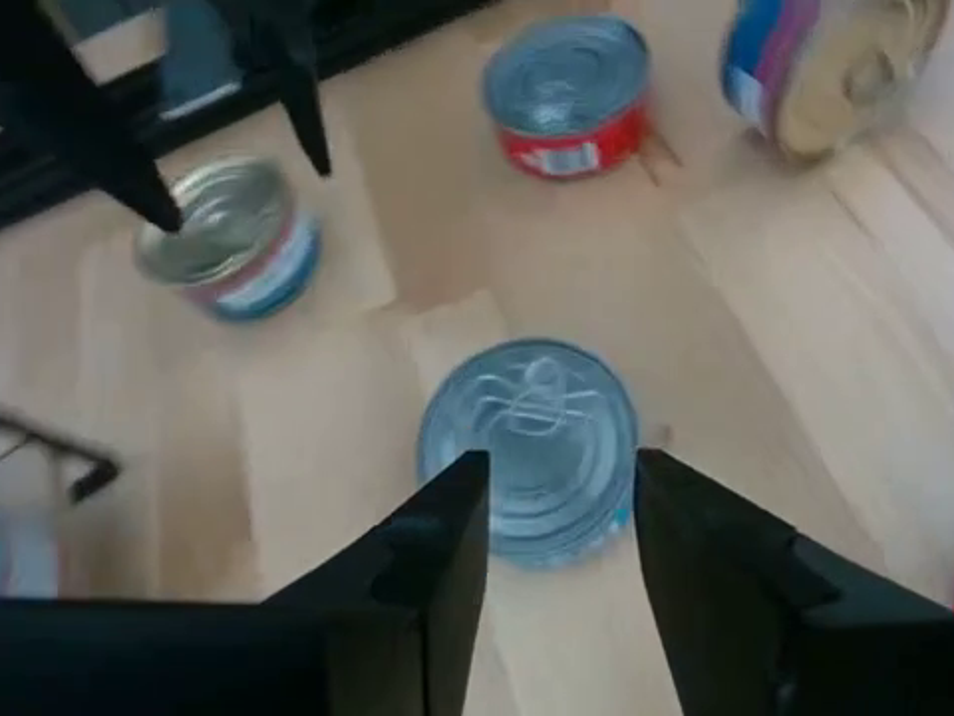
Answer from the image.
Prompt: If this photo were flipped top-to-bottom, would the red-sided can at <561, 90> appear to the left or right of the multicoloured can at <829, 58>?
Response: Left.

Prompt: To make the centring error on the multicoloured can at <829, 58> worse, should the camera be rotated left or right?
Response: Left.

